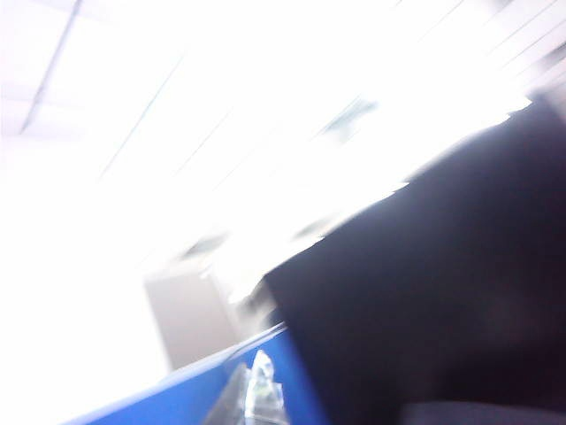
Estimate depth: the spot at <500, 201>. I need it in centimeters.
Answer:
The spot at <500, 201> sits about 53.4 cm away.
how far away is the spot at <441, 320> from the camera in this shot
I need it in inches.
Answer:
Depth: 23.8 in.
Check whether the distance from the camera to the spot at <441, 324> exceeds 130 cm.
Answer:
no
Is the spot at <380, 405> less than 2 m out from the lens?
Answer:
yes
